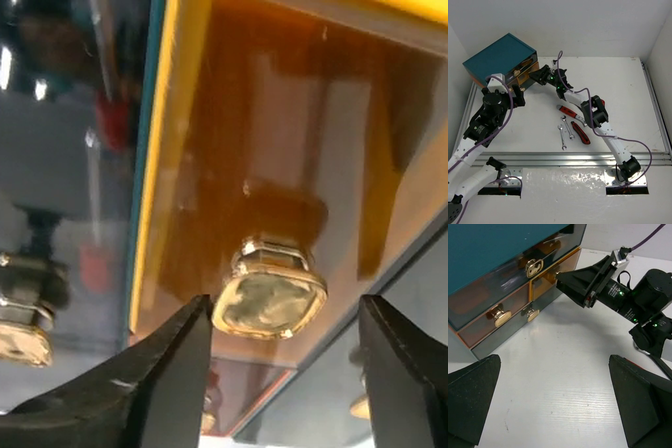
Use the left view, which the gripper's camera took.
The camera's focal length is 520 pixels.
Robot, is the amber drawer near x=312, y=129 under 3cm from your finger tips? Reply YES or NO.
NO
